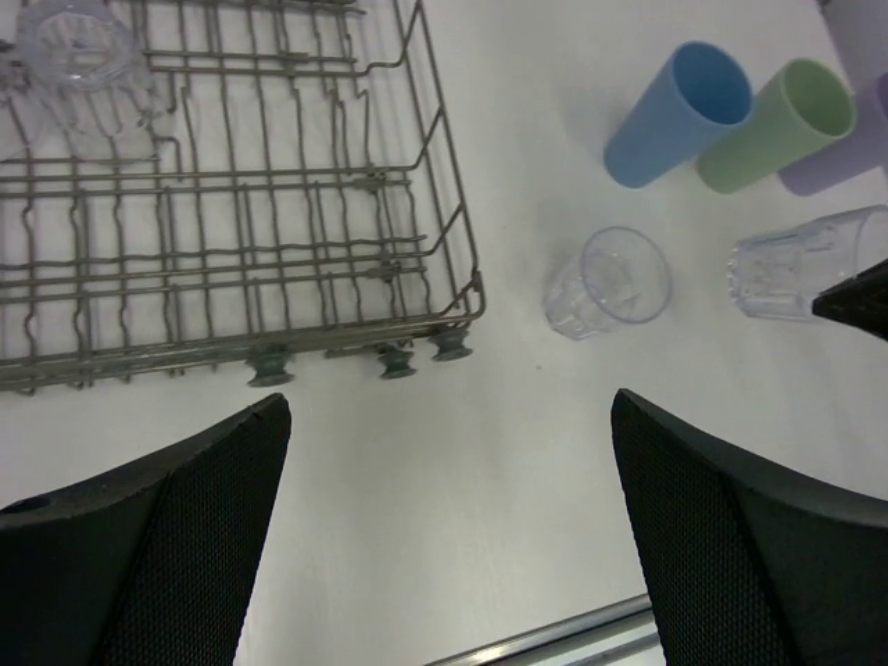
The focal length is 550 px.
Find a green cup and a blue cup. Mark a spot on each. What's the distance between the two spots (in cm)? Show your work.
Green cup: at (806, 110), depth ≈ 53.7 cm
Blue cup: at (683, 103), depth ≈ 44.7 cm
Difference across the image ≈ 16.6 cm
Depth difference = 53.7 − 44.7 = 9.0 cm
Straight-line distance = √(difference across the image² + depth difference²) = √(16.6² + 9.0²) = 18.9 cm
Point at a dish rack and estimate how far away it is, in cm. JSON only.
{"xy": [294, 222], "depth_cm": 45.6}
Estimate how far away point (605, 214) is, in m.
0.552
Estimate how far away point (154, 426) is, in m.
0.387
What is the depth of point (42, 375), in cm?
35.2
